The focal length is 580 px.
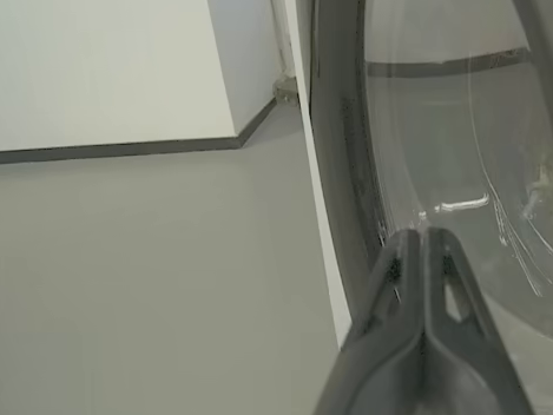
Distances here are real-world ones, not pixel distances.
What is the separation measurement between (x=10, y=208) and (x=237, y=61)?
0.725 meters

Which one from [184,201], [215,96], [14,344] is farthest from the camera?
[215,96]

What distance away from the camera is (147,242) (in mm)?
1324

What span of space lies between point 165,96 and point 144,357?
1030 millimetres

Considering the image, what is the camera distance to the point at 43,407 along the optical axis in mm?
902

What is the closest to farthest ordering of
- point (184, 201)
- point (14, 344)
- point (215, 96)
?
point (14, 344), point (184, 201), point (215, 96)

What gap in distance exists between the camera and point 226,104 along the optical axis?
1.783 metres

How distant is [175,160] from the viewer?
1771mm

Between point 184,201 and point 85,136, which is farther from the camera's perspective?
point 85,136

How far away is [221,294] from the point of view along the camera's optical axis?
1.091 metres

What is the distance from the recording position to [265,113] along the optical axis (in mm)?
1990

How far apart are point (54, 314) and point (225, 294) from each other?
299 millimetres

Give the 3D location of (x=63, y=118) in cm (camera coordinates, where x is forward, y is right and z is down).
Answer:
(188.2, -62.7, -27.2)

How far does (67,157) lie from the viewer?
1.893 meters

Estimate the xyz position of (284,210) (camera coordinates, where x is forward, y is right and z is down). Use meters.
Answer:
(1.360, 0.026, 0.008)

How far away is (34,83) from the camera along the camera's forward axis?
1.832 m

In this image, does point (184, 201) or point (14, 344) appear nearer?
point (14, 344)

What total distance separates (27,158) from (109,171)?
1.090 feet

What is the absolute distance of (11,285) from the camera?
1.244 m

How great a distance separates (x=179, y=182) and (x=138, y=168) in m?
0.192

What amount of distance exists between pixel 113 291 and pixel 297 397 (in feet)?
1.574

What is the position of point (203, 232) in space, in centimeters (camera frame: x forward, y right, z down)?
(132.6, -14.9, 5.4)
